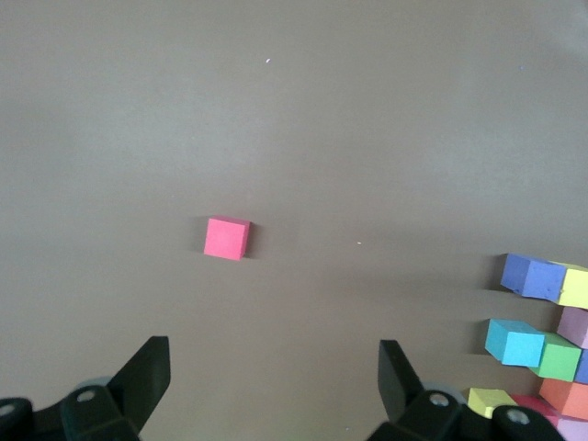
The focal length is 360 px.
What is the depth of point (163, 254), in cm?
63.7
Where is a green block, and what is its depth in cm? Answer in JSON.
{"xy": [560, 357], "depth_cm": 59.1}
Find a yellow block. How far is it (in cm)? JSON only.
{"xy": [574, 289], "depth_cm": 57.2}
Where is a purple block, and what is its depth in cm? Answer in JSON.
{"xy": [572, 328], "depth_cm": 62.1}
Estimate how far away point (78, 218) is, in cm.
63.1
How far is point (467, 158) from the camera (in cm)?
61.0
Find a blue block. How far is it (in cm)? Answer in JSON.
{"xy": [515, 344], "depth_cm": 59.2}
